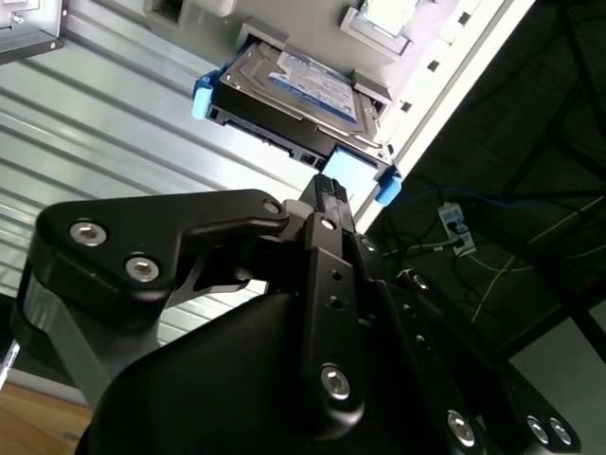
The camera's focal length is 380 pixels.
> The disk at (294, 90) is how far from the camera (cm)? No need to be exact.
Approx. 22 cm.
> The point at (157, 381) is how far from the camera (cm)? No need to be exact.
Approx. 6 cm.
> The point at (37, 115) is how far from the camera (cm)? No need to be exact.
Approx. 36 cm.
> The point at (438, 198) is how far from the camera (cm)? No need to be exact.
Approx. 130 cm.
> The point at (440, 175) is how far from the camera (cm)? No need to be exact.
Approx. 125 cm.
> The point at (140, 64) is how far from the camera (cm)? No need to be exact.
Approx. 33 cm.
